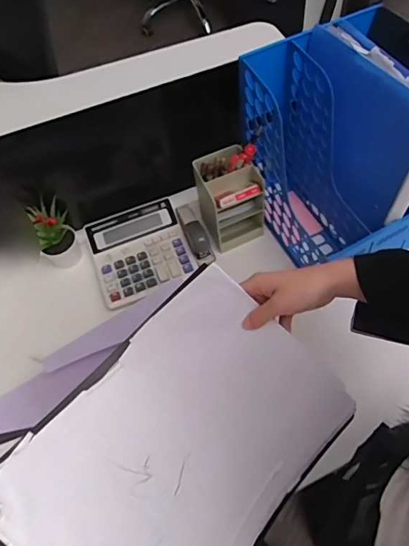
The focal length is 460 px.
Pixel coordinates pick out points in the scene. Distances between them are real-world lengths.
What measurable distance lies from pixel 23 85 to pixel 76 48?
1324 millimetres

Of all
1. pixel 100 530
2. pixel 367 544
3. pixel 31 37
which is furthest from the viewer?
pixel 31 37

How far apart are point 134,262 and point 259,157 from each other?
27.1 centimetres

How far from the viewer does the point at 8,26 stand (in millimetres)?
1147

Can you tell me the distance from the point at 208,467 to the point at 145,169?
1.890 feet

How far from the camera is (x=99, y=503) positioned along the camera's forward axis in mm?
436

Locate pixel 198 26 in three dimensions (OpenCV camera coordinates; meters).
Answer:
(-0.031, -1.238, 2.171)

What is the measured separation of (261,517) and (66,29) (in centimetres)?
228.4

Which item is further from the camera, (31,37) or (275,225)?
(31,37)

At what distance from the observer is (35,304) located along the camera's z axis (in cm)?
76.6

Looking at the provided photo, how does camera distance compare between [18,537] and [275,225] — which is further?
[275,225]

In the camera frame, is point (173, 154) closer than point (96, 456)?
No

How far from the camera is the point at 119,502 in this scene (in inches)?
17.42

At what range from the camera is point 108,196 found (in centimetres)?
84.5

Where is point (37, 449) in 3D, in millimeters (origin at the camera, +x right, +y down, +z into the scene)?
(-142, 149, 432)

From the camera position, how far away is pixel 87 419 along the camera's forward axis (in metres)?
0.46

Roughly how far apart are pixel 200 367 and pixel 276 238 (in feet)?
1.18

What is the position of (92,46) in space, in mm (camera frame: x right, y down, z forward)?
(-545, -1113, 2173)

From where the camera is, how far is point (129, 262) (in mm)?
779

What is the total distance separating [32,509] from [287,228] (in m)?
0.50

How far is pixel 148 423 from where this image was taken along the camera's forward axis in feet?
1.56

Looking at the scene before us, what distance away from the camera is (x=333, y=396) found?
48.9 cm

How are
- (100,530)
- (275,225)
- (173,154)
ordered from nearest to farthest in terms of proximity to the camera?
(100,530), (275,225), (173,154)
